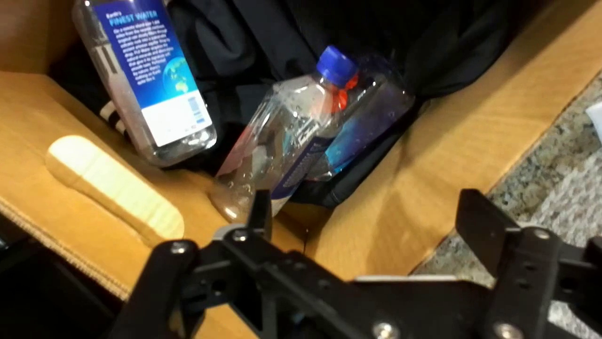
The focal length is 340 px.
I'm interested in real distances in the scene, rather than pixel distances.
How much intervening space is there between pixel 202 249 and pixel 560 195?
1.029ft

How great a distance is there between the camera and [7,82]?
30.5cm

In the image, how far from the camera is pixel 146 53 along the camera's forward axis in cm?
27.8

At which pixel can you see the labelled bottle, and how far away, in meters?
(150, 80), 0.283 meters

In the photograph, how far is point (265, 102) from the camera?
31.5cm

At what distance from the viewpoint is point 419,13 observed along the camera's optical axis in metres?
0.279

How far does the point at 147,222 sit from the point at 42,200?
64 millimetres

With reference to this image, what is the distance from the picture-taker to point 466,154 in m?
0.228

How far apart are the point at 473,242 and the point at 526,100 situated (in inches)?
4.27

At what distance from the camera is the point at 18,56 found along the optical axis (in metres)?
0.319

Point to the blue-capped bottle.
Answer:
[277,136]

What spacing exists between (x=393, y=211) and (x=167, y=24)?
0.240 meters

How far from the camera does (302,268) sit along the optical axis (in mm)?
92

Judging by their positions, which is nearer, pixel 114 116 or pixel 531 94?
pixel 531 94

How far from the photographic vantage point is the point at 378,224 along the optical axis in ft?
0.935

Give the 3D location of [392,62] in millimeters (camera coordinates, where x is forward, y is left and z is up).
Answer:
(320, -83, 100)

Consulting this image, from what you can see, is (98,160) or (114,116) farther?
(114,116)

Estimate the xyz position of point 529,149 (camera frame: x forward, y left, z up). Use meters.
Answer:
(0.175, -0.115, 0.011)

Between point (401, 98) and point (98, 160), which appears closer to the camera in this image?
point (98, 160)
